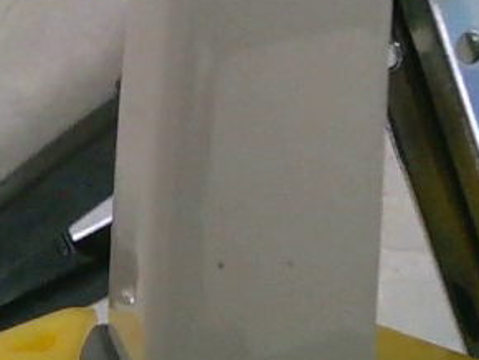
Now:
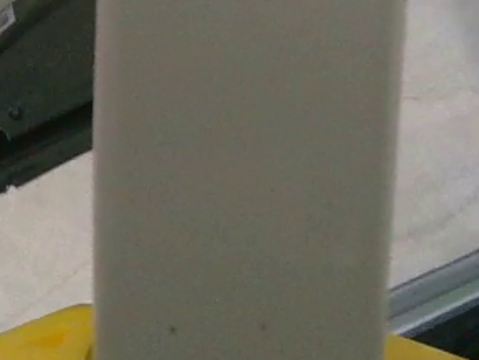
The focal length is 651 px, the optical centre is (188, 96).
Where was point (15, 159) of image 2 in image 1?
out of view
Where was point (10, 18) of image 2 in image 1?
out of view
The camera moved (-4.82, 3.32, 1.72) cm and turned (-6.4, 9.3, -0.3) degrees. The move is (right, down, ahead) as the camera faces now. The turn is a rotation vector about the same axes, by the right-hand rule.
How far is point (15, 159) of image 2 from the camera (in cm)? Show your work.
In image 1: out of view, so can't triangulate
Depth ≈ 17.7 cm
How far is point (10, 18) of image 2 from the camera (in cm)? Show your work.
In image 1: out of view, so can't triangulate
Depth ≈ 17.4 cm
